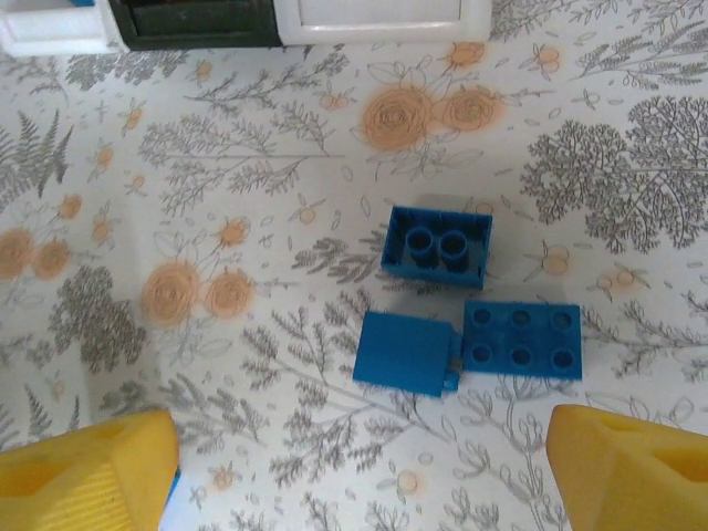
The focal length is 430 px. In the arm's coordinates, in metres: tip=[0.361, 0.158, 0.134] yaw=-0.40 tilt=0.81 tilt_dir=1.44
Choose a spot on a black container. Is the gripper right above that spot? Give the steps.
Black container: pixel (151, 24)
Spot straight below the gripper: (431, 420)
Error right in the picture ≈ -0.158 m
Error up in the picture ≈ 0.247 m
Picture right, in the arm's axes = (cos(yaw), sin(yaw)) = (cos(-0.40), sin(-0.40)) = (0.921, -0.389)
Picture up, in the arm's axes = (-sin(yaw), cos(yaw)) = (0.389, 0.921)
Move = error right * picture right + error up * picture up = -0.158 * (0.921, -0.389) + 0.247 * (0.389, 0.921) = (-0.049, 0.289) m
Target = tip + move = (0.361, 0.158) + (-0.049, 0.289) = (0.312, 0.447) m
Distance to move = sqrt((-0.049)^2 + 0.289^2) = 0.293 m
Lined up (within 0.02 m)? 0.293 >= 0.02, so no
